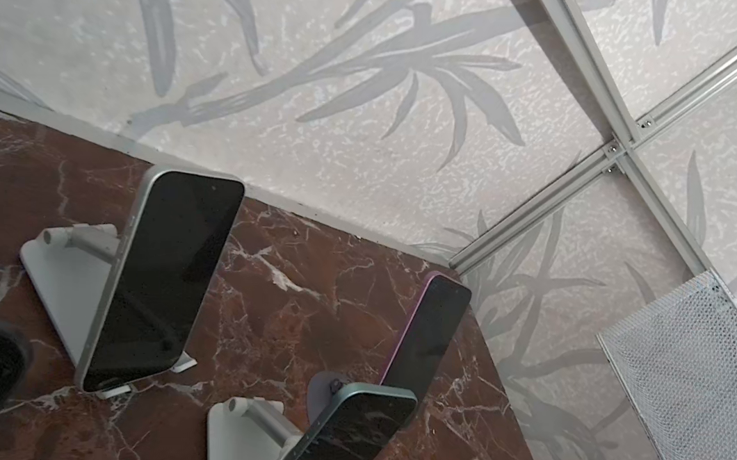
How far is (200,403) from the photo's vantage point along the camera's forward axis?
0.391m

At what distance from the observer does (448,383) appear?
65.1 cm

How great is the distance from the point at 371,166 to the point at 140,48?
295 millimetres

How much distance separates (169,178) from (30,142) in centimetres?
20.4

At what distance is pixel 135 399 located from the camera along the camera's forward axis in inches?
14.19

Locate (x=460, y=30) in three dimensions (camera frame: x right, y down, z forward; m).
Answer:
(0.108, -0.208, 0.532)

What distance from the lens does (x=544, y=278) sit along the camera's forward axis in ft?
2.705

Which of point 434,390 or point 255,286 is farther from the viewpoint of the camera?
point 434,390

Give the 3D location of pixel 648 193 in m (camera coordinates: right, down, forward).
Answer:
(0.457, -0.056, 0.701)

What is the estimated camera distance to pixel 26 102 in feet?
1.508

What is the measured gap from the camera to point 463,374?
699 millimetres

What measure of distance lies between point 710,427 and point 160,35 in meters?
0.756

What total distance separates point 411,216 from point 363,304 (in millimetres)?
217

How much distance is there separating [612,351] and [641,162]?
31.6 centimetres

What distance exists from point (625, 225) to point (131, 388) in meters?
0.726

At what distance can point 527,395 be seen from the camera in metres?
0.796

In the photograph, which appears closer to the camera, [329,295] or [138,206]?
[138,206]

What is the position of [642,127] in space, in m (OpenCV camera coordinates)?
(0.459, -0.160, 0.729)

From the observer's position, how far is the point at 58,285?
362 millimetres

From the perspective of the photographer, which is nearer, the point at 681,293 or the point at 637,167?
the point at 681,293

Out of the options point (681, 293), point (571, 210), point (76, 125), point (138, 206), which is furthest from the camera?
point (571, 210)

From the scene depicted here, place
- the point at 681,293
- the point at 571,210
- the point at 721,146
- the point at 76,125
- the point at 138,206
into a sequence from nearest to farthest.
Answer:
the point at 138,206
the point at 76,125
the point at 681,293
the point at 721,146
the point at 571,210

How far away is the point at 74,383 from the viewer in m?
0.341
